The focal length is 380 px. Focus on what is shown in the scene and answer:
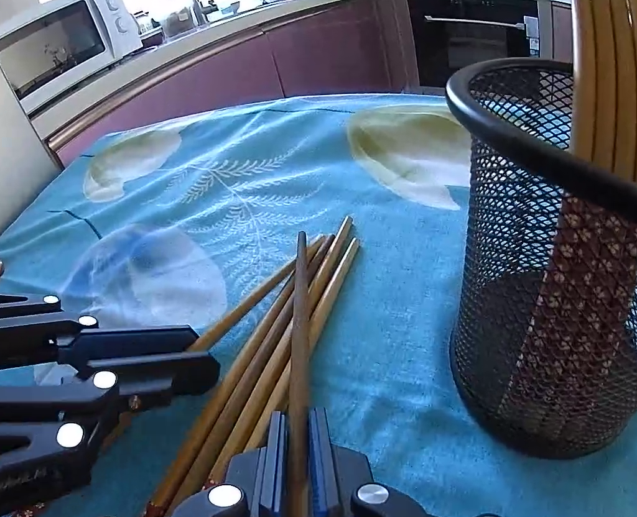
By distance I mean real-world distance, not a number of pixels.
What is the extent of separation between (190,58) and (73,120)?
1.100ft

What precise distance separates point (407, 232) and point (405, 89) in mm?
2356

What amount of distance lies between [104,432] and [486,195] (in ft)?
0.41

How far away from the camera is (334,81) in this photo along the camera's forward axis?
1.44 m

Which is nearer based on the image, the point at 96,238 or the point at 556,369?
the point at 556,369

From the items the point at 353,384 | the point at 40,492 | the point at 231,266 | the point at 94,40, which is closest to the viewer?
the point at 40,492

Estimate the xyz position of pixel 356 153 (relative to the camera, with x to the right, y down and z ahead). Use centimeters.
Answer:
(2.7, -7.4, 25.8)

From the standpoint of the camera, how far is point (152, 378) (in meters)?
0.12

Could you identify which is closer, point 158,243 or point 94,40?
point 158,243

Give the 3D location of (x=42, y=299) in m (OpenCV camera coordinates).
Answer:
(-0.120, 0.013, 0.135)

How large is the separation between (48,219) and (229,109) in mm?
214

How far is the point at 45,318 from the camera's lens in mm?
123

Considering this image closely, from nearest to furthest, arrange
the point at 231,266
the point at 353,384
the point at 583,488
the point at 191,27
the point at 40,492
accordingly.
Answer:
the point at 40,492 → the point at 583,488 → the point at 353,384 → the point at 231,266 → the point at 191,27

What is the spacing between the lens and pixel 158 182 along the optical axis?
294mm

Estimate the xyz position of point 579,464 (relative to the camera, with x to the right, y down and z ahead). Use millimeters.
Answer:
(89, 62, 91)

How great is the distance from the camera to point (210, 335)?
159 millimetres

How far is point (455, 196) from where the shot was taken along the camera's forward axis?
0.673 ft

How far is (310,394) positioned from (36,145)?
0.55m

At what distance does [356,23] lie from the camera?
1563mm

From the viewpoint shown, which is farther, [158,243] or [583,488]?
[158,243]

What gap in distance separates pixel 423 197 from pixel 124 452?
0.20 metres

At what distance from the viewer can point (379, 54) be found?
1903 millimetres

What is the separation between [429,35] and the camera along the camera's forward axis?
76.03 inches
